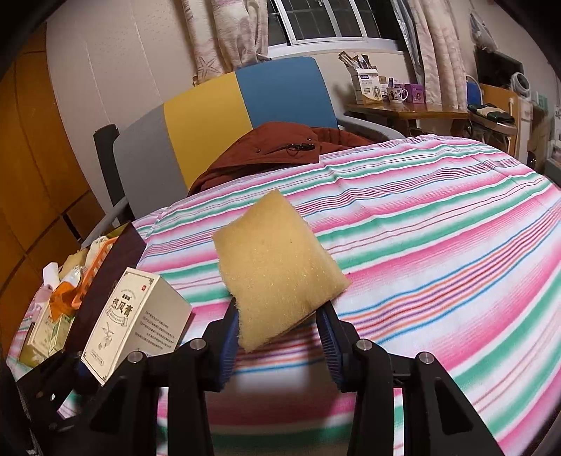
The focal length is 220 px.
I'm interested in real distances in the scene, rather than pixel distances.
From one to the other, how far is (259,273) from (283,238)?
19 mm

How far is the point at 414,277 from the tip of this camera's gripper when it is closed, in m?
0.111

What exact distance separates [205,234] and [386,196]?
250mm

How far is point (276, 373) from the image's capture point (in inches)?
4.88

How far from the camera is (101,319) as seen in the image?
11.6cm

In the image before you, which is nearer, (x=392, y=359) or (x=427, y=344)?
(x=392, y=359)

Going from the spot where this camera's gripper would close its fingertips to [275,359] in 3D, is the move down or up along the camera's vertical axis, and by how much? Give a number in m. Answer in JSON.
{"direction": "down", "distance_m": 0.041}

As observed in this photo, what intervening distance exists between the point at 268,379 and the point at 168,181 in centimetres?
99.9

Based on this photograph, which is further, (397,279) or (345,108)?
(345,108)

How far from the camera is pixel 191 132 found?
2.612 feet

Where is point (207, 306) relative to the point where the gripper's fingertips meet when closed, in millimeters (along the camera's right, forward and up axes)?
(-68, 56, -19)

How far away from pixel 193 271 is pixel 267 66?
0.958 m

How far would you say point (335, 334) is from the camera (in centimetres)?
8.0

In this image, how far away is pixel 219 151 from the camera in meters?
0.842

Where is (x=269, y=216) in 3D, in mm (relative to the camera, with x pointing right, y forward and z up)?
(-5, 106, 15)

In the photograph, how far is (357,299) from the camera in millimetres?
154

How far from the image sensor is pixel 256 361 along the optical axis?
13.4 centimetres

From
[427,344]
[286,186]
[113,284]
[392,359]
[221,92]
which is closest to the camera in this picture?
[392,359]

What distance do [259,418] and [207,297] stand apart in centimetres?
12.4

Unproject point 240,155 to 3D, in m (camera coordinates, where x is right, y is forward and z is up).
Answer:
(-0.087, 0.440, 0.198)

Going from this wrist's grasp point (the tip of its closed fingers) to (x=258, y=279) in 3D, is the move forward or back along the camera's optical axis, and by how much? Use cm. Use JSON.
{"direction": "back", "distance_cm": 3.2}

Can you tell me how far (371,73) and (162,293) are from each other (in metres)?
1.281

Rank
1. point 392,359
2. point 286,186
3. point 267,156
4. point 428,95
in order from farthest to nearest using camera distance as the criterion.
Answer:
point 428,95 → point 267,156 → point 286,186 → point 392,359

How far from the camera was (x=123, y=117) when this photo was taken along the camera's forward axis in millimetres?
867

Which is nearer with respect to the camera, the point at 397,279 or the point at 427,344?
the point at 427,344

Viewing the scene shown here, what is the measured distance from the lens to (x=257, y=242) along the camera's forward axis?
104 millimetres

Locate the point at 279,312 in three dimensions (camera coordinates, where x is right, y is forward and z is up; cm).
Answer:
(0.0, 9.1, -2.9)
